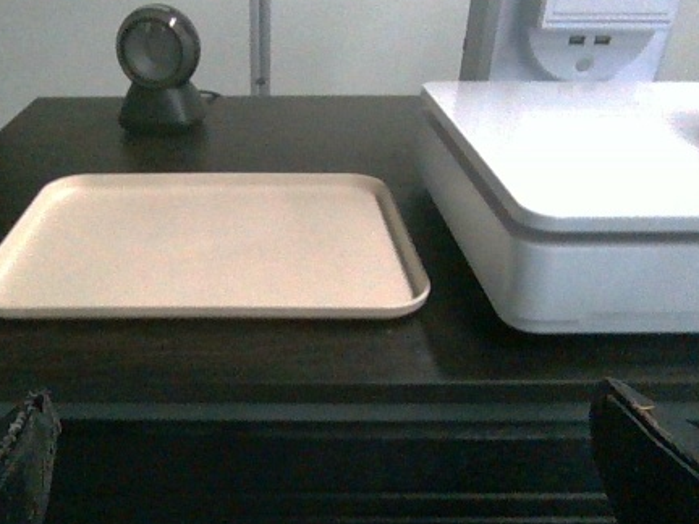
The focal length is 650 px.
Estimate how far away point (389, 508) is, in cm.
38.9
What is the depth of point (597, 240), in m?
0.346
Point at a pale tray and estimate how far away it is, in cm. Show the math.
Pixel: (107, 245)
Endpoints: (0, 245), (411, 245)
Apparent size = 411 - 0 = 411 px
Actual size ~ 30.2 cm
Distance = focal length * actual size / apparent size = 650 * 30.2 / 411 = 47.8 cm
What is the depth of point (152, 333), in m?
0.400
